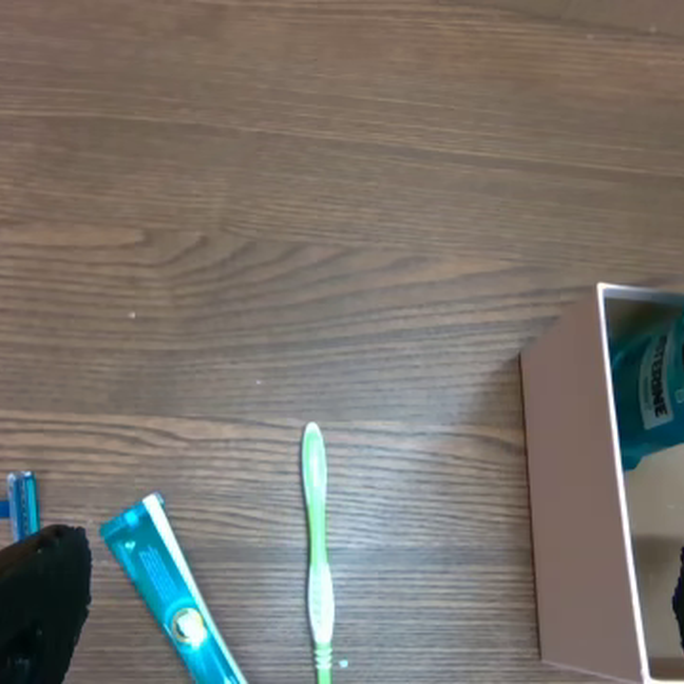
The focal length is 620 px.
> When shrinking the frame from the left edge only, which survives the crop longest, the toothbrush located at (322, 599) or the bottle located at (675, 409)?
the bottle
> Nudging the bottle located at (675, 409) sideways with fingers on its left side in the camera's view: away from the gripper or toward the gripper?
away from the gripper
> Moving your eyes upward from the bottom of the picture, which do you hit first: the bottle located at (675, 409) or the toothbrush located at (322, 599)?
the toothbrush
